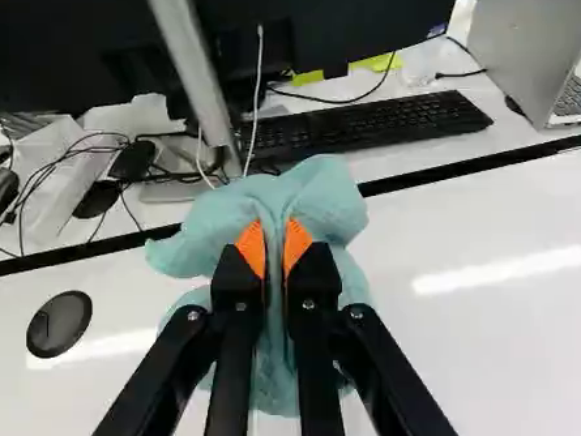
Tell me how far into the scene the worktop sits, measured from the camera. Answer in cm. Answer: It's about 33.6 cm away.
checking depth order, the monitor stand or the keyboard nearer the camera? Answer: The monitor stand sits closer.
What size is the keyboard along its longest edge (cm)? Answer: It measures roughly 39.8 cm.
